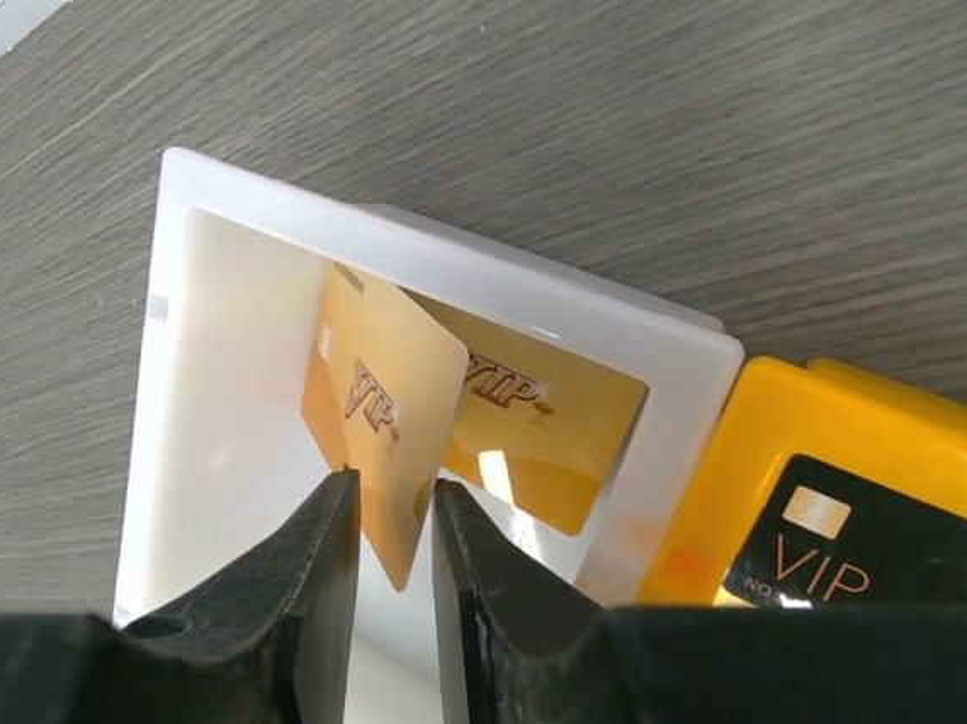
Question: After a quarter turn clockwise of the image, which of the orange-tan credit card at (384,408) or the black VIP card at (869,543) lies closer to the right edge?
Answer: The orange-tan credit card

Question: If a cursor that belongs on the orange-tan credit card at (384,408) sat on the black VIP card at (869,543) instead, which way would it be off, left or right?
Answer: Right

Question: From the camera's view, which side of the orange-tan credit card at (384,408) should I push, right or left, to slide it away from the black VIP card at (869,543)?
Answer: Right

